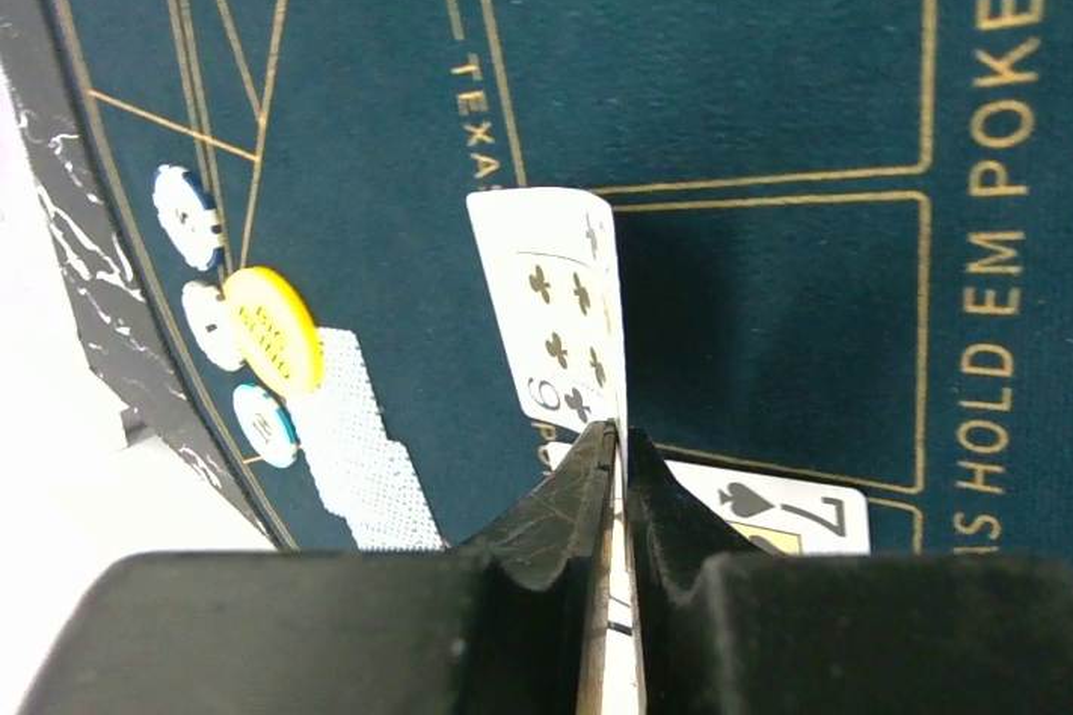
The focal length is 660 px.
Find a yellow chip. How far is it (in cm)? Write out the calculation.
Position in the image: (273, 323)
Edge pixels: (247, 266), (301, 393)
Span in pixels = √((301 − 247)² + (393 − 266)²) = 138 px
Real span ≈ 4.9 cm
Depth = focal length × real span ÷ span in pixels = 660 × 4.9 ÷ 138 = 23.4 cm
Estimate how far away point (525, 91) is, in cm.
14.3
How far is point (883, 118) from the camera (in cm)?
10.7
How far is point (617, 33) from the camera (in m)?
0.127
